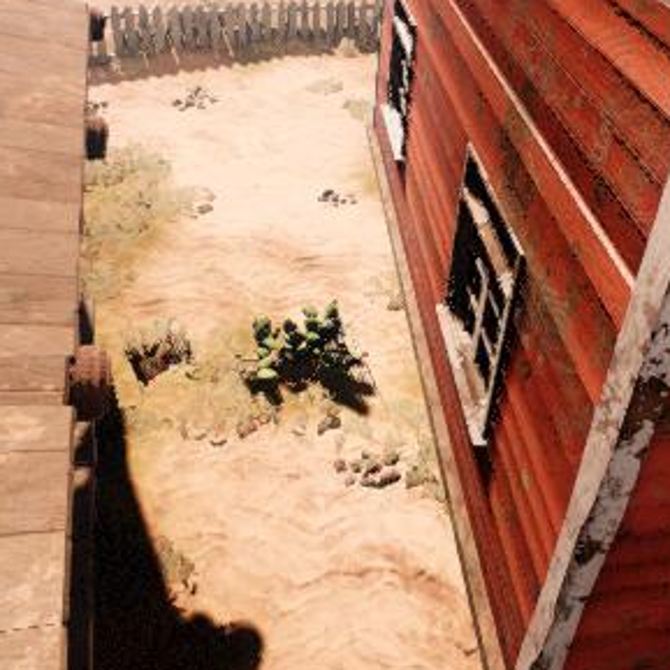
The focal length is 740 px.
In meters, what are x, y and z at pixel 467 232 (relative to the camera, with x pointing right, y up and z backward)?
(1.00, 0.77, -5.41)

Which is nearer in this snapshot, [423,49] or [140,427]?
[423,49]

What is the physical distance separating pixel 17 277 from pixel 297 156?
8.68 meters

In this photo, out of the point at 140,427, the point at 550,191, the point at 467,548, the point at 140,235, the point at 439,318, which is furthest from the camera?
the point at 140,235

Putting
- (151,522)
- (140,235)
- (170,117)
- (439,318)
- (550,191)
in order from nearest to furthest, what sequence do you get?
(550,191), (439,318), (151,522), (140,235), (170,117)

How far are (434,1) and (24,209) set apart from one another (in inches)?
163

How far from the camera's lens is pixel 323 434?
7395 millimetres

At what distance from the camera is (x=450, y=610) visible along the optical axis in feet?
19.8

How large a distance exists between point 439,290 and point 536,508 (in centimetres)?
270

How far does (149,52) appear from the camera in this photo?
14144 millimetres

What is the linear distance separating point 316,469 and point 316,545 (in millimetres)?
775

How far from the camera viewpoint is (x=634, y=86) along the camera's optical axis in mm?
2576

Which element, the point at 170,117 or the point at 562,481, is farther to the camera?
the point at 170,117

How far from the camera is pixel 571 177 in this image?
3.26 m

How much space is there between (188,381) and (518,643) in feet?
14.8

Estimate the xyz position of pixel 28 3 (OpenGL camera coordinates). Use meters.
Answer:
(-2.07, 2.32, -5.36)

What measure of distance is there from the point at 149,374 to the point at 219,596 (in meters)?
2.56

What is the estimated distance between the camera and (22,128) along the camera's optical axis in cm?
394

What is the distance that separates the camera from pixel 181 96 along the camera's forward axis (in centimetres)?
1321

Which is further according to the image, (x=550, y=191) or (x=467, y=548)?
(x=467, y=548)

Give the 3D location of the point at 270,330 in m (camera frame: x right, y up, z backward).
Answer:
(-0.65, 0.10, -8.53)

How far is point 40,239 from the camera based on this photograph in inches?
128

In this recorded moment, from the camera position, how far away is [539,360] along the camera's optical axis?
3.81 m
